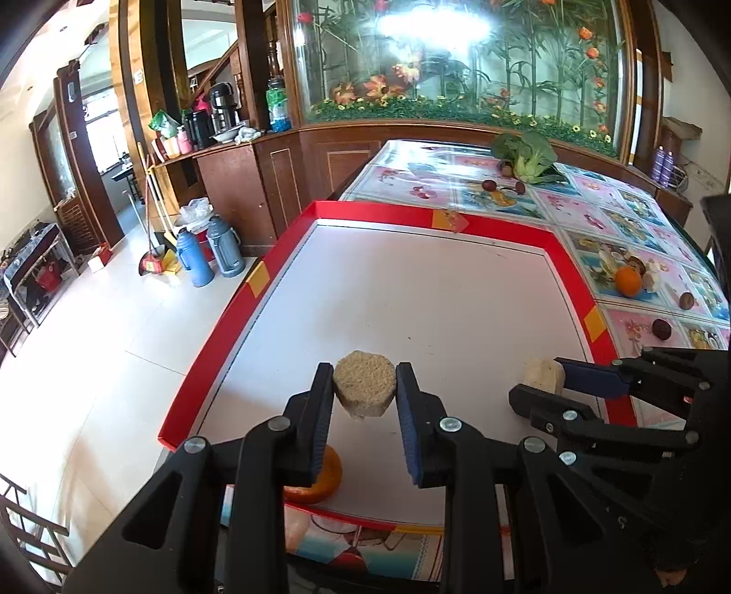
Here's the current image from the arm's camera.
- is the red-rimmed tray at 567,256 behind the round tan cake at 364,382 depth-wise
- yes
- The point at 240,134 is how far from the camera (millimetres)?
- 1141 millimetres
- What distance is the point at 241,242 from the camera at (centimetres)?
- 161.3 centimetres
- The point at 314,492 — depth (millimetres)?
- 95 millimetres
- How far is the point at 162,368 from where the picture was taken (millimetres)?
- 1087 millimetres
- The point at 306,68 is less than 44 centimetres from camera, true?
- no
